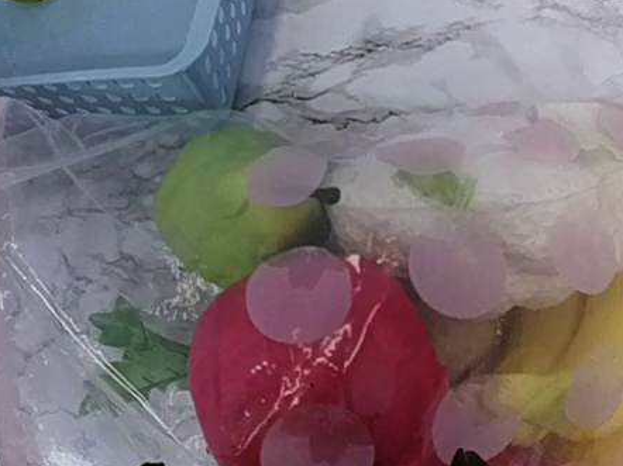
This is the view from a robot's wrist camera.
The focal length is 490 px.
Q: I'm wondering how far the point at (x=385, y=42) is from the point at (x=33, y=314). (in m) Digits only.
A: 0.264
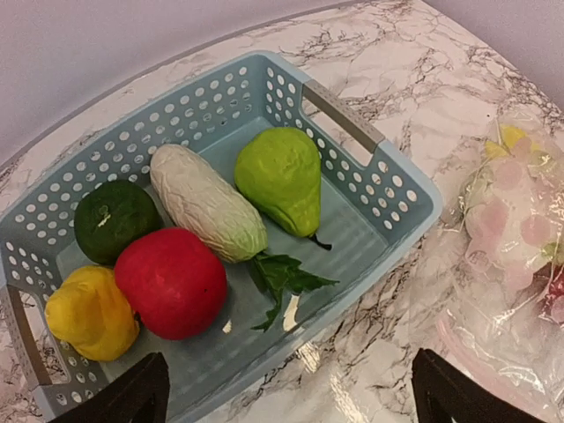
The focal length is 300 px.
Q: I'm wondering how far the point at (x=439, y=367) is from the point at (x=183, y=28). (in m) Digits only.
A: 0.476
